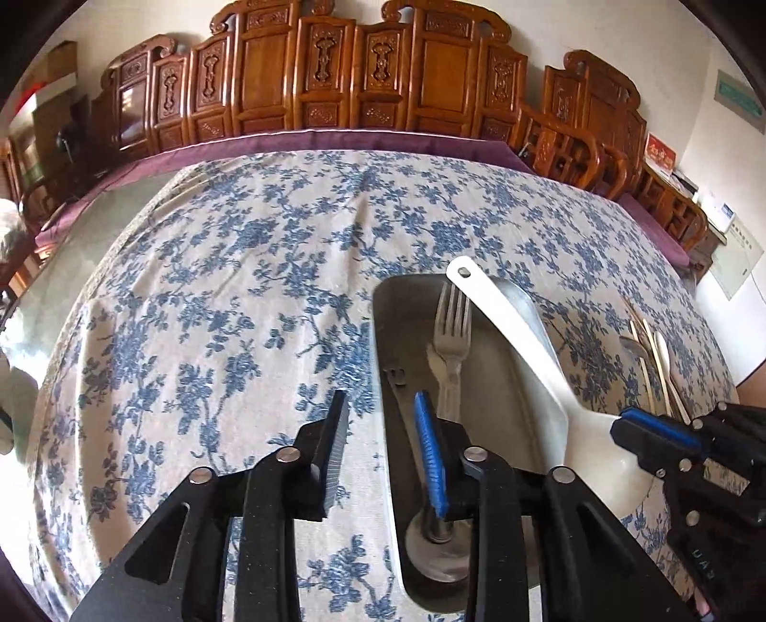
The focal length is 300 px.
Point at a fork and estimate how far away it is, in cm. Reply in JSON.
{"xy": [453, 314], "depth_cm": 21.3}
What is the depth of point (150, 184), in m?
0.417
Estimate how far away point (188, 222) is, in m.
0.325
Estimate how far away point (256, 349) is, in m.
0.221
